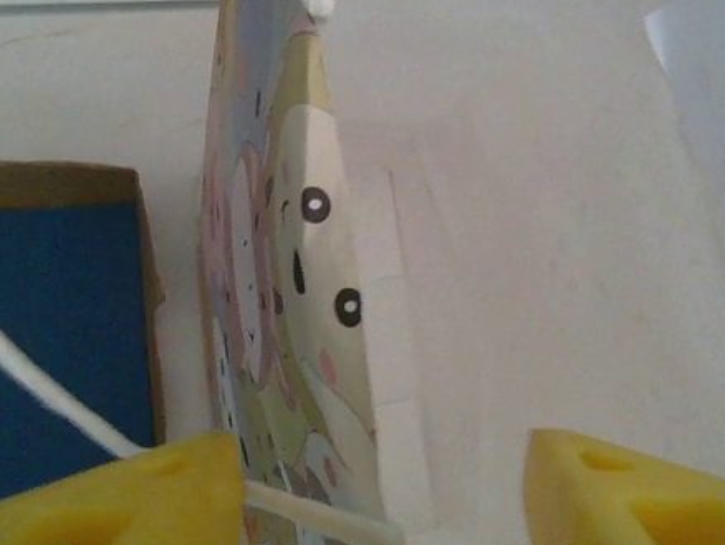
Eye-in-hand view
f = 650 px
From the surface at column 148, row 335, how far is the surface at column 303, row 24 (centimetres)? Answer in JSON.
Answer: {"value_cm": 26.2}
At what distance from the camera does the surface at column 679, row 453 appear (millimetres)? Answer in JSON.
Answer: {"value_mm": 400}
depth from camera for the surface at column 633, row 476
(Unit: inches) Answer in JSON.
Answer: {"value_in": 3.0}
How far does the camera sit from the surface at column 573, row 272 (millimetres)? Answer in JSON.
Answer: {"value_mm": 417}
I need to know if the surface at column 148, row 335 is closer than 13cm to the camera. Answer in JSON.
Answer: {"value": false}
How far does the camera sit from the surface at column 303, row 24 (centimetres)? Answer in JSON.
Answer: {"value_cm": 9.5}
